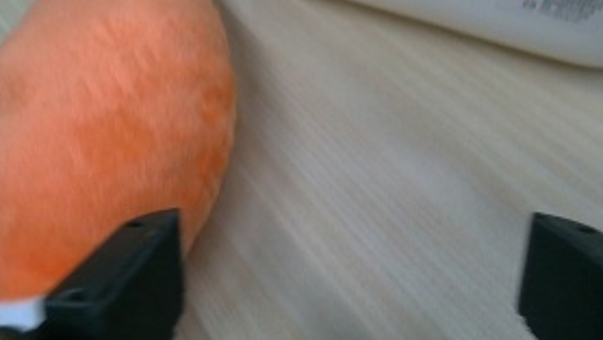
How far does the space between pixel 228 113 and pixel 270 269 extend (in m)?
0.050

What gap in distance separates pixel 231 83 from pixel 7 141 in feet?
0.207

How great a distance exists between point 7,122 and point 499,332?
0.142m

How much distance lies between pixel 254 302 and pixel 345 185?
0.048m

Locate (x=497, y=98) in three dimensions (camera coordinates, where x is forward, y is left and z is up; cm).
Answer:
(16.6, -6.9, 2.5)

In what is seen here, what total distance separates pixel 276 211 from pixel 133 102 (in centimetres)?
5.7

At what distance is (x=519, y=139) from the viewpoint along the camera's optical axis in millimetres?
157

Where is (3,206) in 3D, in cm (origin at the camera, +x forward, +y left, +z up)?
(10.9, 6.9, -0.9)

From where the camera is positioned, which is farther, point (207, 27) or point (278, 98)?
point (278, 98)

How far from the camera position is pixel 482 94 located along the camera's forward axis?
16.7 centimetres

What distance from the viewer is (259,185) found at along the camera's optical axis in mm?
161

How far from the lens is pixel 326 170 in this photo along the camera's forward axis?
160 mm

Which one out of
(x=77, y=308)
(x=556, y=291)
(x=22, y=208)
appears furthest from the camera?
(x=22, y=208)

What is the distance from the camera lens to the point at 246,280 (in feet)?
0.478

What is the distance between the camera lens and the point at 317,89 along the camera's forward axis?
176mm

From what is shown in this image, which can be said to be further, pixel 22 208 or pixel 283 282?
pixel 283 282

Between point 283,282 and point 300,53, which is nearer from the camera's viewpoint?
point 283,282

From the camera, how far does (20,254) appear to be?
0.353 ft

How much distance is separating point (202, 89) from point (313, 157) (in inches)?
1.82

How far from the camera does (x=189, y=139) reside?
12.7cm

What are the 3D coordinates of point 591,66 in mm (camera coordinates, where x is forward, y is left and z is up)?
(157, -96, 34)

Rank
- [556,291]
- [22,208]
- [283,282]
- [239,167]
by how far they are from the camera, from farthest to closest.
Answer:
[239,167], [283,282], [22,208], [556,291]

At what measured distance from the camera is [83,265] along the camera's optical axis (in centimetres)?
7.2
